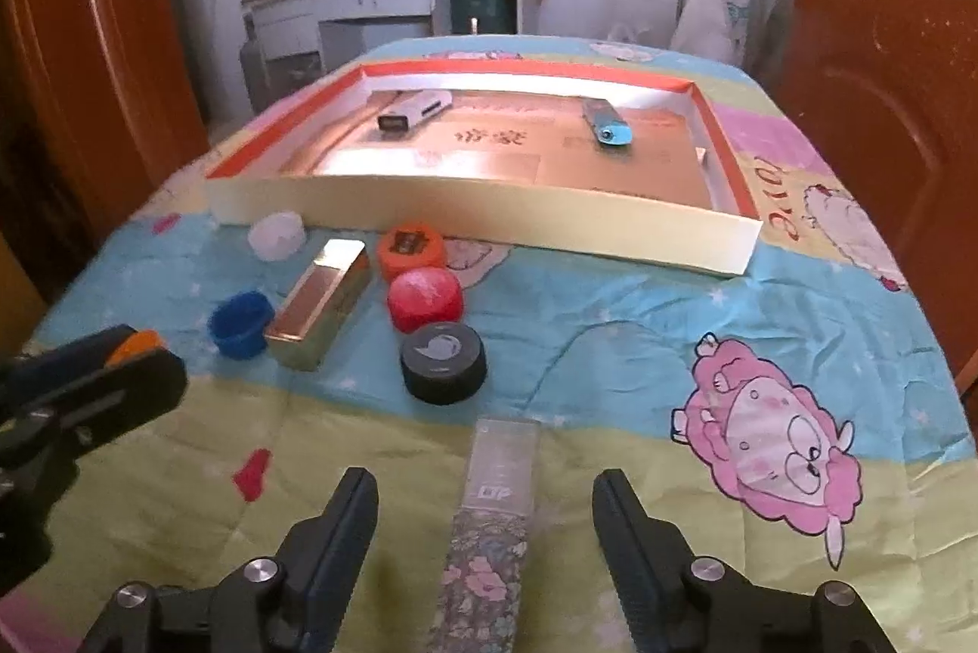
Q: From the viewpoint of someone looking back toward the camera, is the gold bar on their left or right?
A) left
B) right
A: B
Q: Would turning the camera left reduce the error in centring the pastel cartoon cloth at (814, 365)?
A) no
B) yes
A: A
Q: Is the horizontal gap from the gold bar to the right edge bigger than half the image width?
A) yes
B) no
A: A
